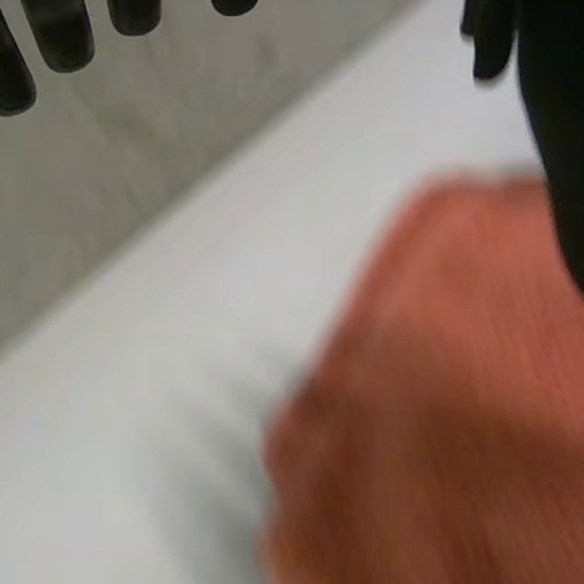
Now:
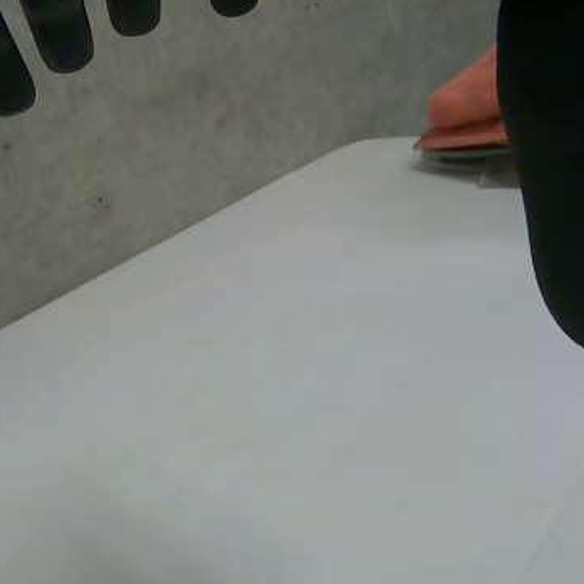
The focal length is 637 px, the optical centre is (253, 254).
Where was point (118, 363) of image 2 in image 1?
[316, 181]
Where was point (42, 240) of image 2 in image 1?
[217, 93]
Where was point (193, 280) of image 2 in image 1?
[372, 96]
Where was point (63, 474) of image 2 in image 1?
[289, 277]
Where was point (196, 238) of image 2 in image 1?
[365, 60]
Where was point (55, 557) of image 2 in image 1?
[300, 337]
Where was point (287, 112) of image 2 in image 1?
out of view
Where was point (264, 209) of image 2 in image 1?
[432, 13]
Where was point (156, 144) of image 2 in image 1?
out of view
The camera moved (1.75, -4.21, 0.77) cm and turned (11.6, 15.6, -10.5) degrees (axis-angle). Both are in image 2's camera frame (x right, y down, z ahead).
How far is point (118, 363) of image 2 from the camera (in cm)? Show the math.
Same point in image 1: (316, 181)
Lens distortion: small
With the camera's turn undone = (316, 181) rotated by (-11.6, -15.6, 10.5) degrees = (142, 307)
Disparity in y = 307 - 363 = -56 px
Pixels from centre = 307 - 254 = 53 px
Depth = (focal length · move down - pixels from centre · move ahead) / disparity = (637 · (-4.21) - 53 · 0.77) / (-56) = (-2681.77 - 40.81) / (-56) = -2722.58 / (-56) = 48.6 cm
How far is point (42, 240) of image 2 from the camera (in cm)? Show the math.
Same point in image 1: (217, 93)
Lens distortion: small
With the camera's turn undone = (217, 93) rotated by (-11.6, -15.6, 10.5) degrees = (60, 201)
Disparity in y = 201 - 240 = -39 px
Pixels from centre = 201 - 254 = -53 px
Depth = (focal length · move down - pixels from centre · move ahead) / disparity = (637 · (-4.21) - (-53) · 0.77) / (-39) = (-2681.77 - (-40.81)) / (-39) = -2640.96 / (-39) = 67.7 cm
